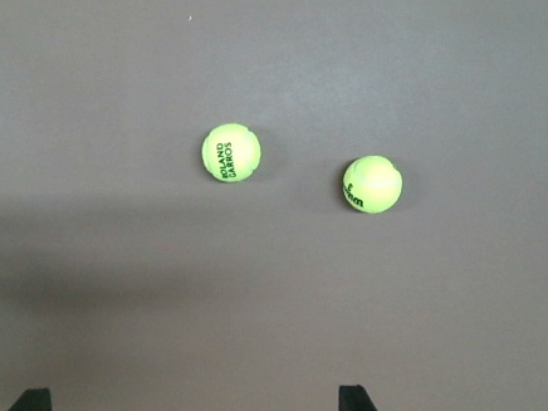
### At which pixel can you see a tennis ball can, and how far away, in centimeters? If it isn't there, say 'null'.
null

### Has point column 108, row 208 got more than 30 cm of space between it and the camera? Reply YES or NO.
YES.

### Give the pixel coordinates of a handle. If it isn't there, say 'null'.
null

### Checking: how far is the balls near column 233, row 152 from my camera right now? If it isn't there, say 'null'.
Maybe 55 cm.

